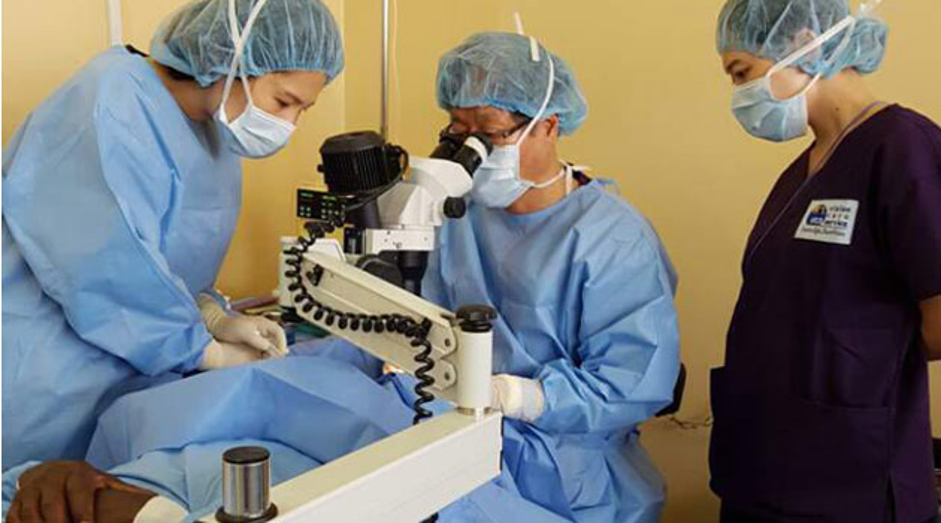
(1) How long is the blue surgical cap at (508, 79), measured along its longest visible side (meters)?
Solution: 0.23
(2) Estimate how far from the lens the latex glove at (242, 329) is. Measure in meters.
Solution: 1.87
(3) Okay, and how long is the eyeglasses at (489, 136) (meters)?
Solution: 0.13
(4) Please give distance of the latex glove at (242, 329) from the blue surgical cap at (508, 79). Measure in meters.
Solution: 0.55
